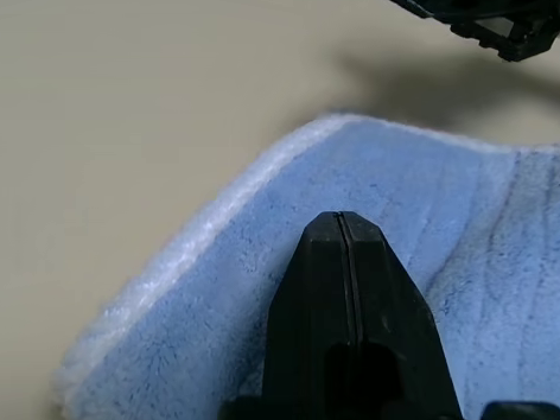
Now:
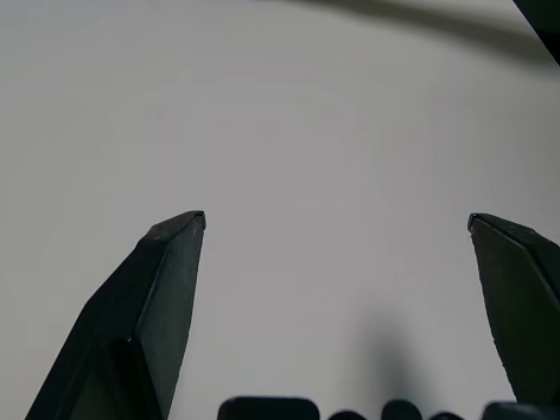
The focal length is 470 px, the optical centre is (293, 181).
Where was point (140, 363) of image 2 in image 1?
on the gripper
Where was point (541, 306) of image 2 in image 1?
on the gripper
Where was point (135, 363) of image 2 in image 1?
on the gripper
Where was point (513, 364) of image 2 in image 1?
on the gripper
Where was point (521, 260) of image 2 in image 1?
on the gripper
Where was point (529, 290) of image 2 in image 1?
on the gripper
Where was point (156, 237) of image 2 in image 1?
on the gripper
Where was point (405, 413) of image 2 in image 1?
on the gripper
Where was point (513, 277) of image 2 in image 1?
on the gripper
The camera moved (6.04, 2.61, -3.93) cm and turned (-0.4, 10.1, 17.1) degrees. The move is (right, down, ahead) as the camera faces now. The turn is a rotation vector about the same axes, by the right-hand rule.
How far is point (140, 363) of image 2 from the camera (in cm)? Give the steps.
In image 1: it moves with the camera, so can't triangulate
Estimated depth ≈ 8.0 cm
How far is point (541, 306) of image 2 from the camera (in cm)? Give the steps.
In image 1: it moves with the camera, so can't triangulate
Estimated depth ≈ 8.6 cm
